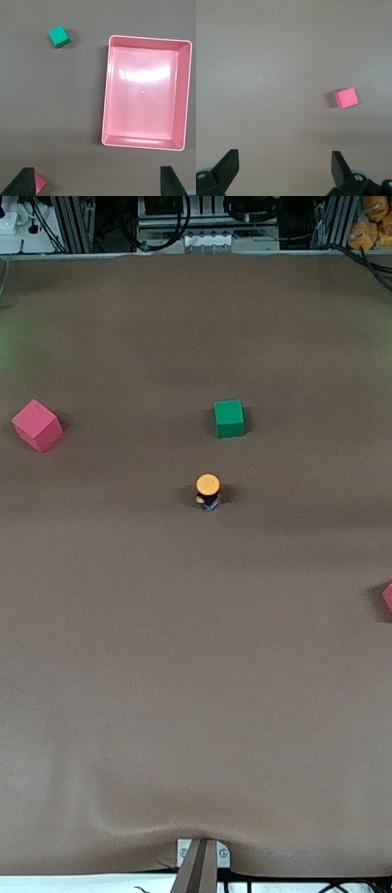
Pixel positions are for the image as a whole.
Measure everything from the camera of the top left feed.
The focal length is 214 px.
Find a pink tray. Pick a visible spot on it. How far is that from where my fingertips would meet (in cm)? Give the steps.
Where the fingertips would meet: at (97, 169), depth ≈ 16.4 cm
Pink tray: at (106, 97), depth ≈ 63.9 cm
Forward = object depth - fingertip depth = 63.9 - 16.4 = 47.5 cm
Right of the fingertips ≈ -0.5 cm
Down from the fingertips ≈ -4.5 cm
Distance = sqrt(forward^2 + right^2 + down^2) = sqrt(47.5^2 + (-0.5)^2 + (-4.5)^2) = 47.7 cm
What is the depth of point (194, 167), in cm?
71.1
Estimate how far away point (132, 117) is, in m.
0.72
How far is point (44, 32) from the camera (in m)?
0.72
